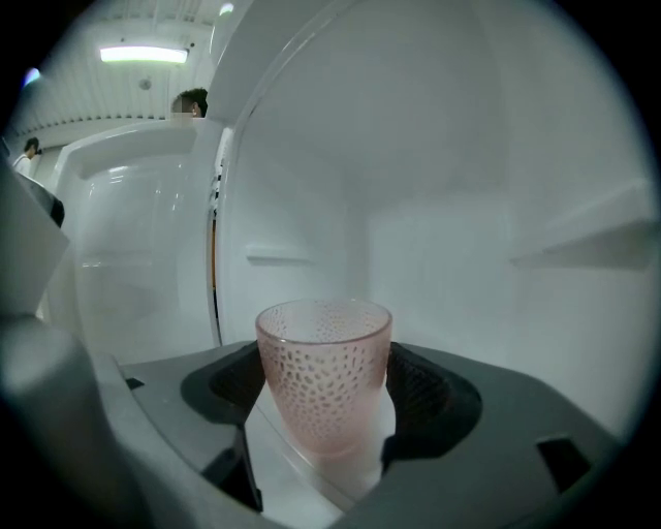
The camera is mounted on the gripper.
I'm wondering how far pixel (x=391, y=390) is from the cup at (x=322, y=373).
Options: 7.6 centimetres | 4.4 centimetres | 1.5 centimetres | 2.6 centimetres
4.4 centimetres
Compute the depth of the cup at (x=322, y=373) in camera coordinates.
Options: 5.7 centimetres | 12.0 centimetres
5.7 centimetres
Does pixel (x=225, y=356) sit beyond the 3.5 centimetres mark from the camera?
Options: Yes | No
Yes
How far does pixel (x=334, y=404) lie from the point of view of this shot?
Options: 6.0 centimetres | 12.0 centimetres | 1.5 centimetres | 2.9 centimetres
6.0 centimetres
